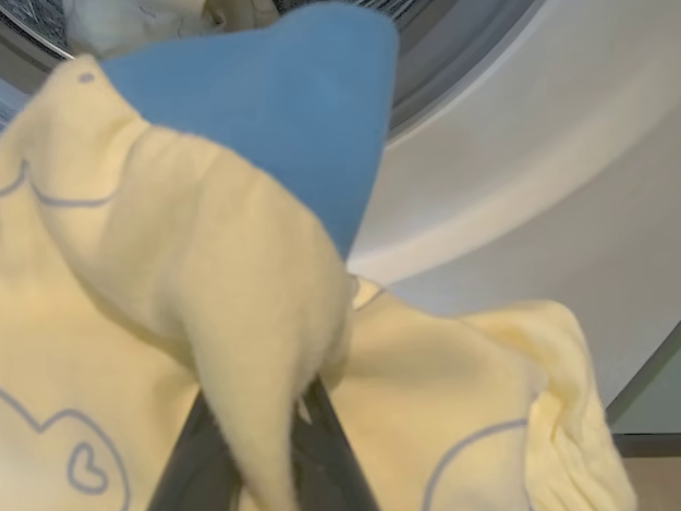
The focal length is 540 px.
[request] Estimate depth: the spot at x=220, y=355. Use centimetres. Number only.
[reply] 7.3
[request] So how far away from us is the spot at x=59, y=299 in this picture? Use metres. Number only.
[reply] 0.094
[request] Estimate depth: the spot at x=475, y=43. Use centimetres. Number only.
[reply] 24.5
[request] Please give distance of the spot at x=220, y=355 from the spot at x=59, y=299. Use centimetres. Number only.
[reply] 4.3
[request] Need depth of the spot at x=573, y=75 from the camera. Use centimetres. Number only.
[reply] 25.9
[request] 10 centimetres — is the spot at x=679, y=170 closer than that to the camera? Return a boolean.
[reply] False
